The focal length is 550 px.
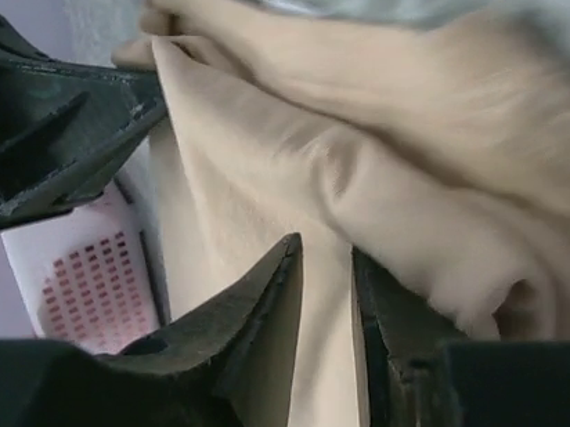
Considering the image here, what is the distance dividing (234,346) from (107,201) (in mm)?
470

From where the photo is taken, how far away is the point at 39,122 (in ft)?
0.76

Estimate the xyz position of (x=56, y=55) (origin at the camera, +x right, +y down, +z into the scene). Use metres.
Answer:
(-0.257, -0.179, 0.632)

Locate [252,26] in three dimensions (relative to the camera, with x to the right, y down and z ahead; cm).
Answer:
(-1.1, -6.2, 17.9)

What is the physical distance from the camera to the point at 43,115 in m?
0.23

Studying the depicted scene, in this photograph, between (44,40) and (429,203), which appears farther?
(44,40)

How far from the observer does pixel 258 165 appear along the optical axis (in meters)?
0.16

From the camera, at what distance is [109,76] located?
22.1 centimetres

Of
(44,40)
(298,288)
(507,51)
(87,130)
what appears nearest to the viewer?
(507,51)

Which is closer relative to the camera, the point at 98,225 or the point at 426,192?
the point at 426,192

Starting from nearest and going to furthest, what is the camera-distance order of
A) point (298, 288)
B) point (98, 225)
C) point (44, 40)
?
point (298, 288) < point (98, 225) < point (44, 40)

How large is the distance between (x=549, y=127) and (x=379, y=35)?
1.98 inches

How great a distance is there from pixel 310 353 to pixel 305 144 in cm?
7.2

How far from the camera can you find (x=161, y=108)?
0.22 m

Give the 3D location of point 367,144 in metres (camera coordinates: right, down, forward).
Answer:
(0.020, -0.017, 0.131)

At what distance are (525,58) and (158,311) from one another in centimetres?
54.7

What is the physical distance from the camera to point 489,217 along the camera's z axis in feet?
0.33

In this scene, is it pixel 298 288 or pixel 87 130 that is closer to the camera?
pixel 298 288

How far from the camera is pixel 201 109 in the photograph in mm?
184

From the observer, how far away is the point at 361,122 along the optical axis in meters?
0.14

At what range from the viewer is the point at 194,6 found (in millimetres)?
215

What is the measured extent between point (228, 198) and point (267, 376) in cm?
11.7
